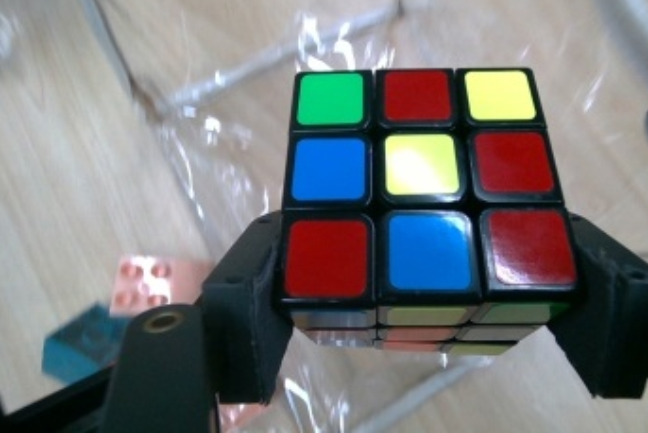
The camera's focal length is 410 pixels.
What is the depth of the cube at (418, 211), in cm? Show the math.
True span ≈ 5.5 cm
Edges: (284, 211), (565, 211)
Span in the image = 565 − 284 = 281 px
Depth = focal length × true span ÷ span in the image = 410 × 5.5 ÷ 281 = 8.0 cm
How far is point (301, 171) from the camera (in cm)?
8.5
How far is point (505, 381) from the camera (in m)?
0.26
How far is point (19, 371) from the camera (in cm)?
22.5
